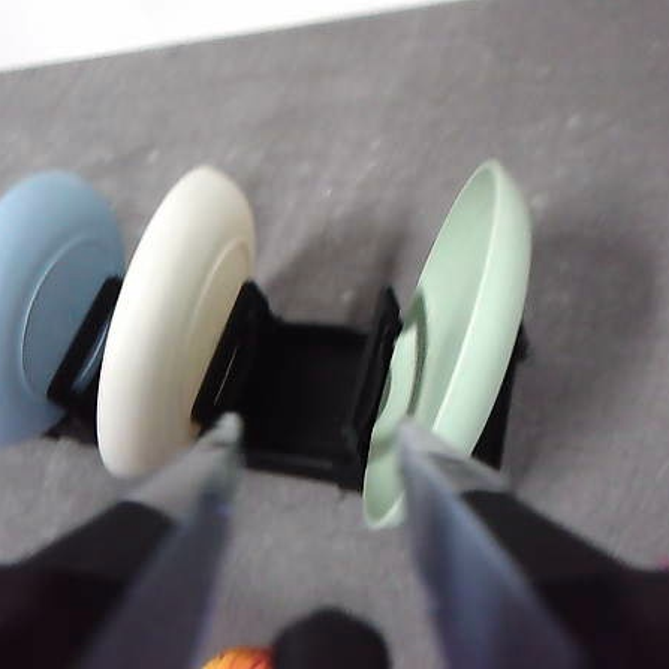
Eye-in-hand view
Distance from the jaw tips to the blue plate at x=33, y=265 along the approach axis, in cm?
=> 25.8
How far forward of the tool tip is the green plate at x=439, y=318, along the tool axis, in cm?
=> 28.5
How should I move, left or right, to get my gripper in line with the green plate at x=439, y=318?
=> right
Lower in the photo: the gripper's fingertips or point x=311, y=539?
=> point x=311, y=539
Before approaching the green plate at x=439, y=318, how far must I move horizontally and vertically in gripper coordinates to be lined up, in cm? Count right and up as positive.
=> (7.7, -9.0)
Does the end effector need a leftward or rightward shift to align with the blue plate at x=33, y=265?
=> left
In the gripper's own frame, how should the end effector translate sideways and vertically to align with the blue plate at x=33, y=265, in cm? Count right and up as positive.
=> (-16.5, -4.6)
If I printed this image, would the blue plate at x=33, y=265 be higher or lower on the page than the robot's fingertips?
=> higher
